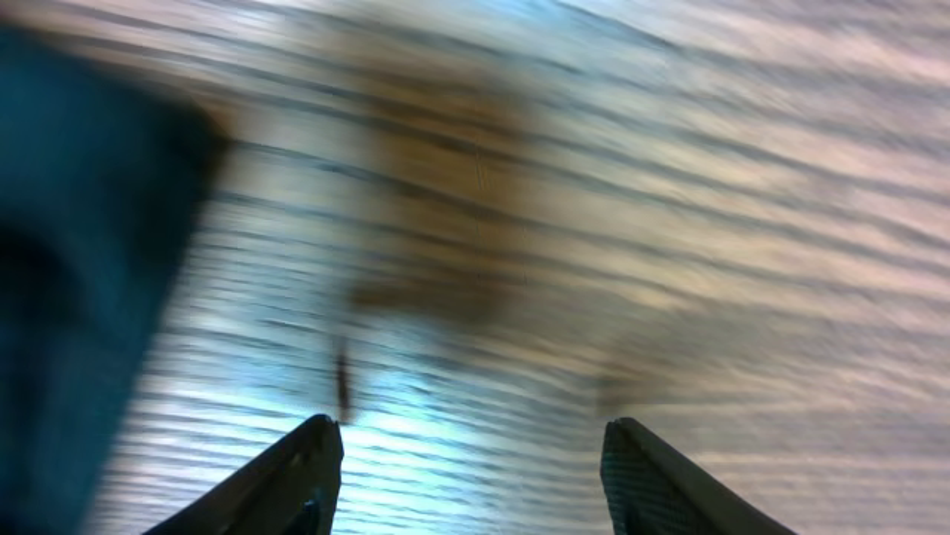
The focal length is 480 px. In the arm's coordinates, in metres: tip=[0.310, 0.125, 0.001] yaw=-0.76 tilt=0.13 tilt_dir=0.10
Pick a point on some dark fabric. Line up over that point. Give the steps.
Dark fabric: pixel (107, 147)
Where the gripper would land: (466, 410)
Error right in the picture ~ -0.063 m
Error up in the picture ~ 0.056 m
Picture right, in the arm's axes = (cos(yaw), sin(yaw)) = (cos(-0.76), sin(-0.76)) = (0.725, -0.689)
Picture up, in the arm's axes = (-sin(yaw), cos(yaw)) = (0.689, 0.725)
Move = error right * picture right + error up * picture up = -0.063 * (0.725, -0.689) + 0.056 * (0.689, 0.725) = (-0.007, 0.084) m
Target = tip + move = (0.310, 0.125) + (-0.007, 0.084) = (0.303, 0.209) m
Distance to move = sqrt((-0.007)**2 + 0.084**2) = 0.084 m
Lined up before moving (within 0.02 m)? 0.084 >= 0.02, so no
